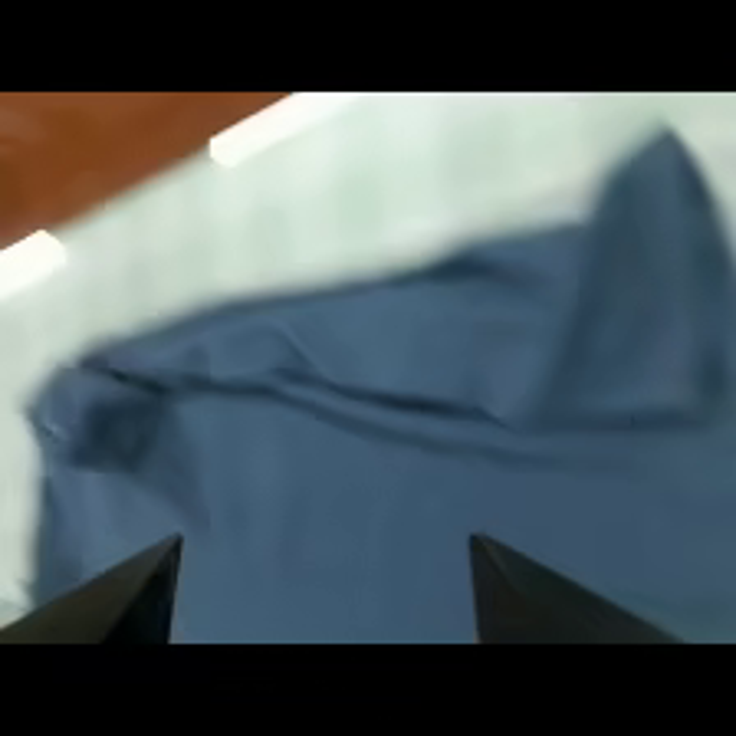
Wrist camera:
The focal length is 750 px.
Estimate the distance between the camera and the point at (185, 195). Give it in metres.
approximately 0.542 m
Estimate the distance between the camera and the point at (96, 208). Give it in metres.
approximately 0.629 m
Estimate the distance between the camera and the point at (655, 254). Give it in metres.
approximately 0.317 m
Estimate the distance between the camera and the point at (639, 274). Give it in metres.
approximately 0.322 m
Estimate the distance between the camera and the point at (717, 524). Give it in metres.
approximately 0.308 m
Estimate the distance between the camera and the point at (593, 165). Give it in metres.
approximately 0.333 m
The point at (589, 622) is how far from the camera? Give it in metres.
approximately 0.140 m
